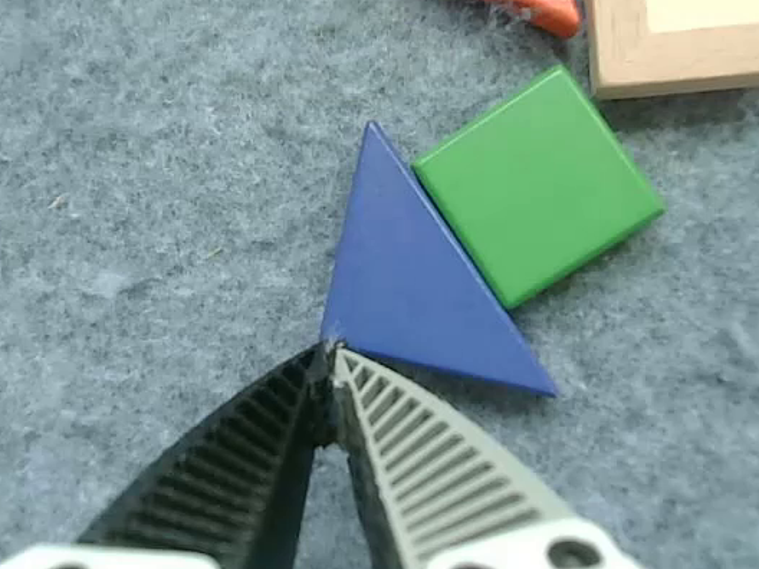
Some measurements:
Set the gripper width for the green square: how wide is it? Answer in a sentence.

Width-wise, the green square comes in at 3.4 centimetres.

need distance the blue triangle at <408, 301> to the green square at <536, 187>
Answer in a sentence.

The blue triangle at <408, 301> and the green square at <536, 187> sit about 3.3 centimetres from each other.

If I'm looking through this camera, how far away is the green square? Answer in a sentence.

From where the picture was taken, the green square is about 12.4 centimetres away.

